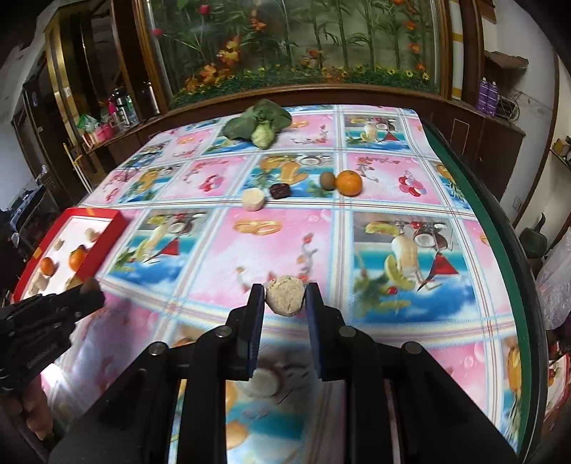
<question>Give me the range from the camera to pixel <153, 262>.</question>
<answer>218 millimeters.</answer>
<question>Who's farther from the camera here, pixel <333, 256> or pixel <229, 215>?</question>
<answer>Pixel <229, 215>.</answer>
<question>Give the 3D distance separating pixel <327, 85> and pixel <368, 352>.</question>
<answer>1212 millimeters.</answer>
<question>Could you estimate how far pixel <368, 352> is from the camera?</question>
<answer>61 millimeters.</answer>
<question>What is the distance between pixel <153, 262> and pixel <439, 174>, measured point to point?</question>
<answer>406 millimeters.</answer>
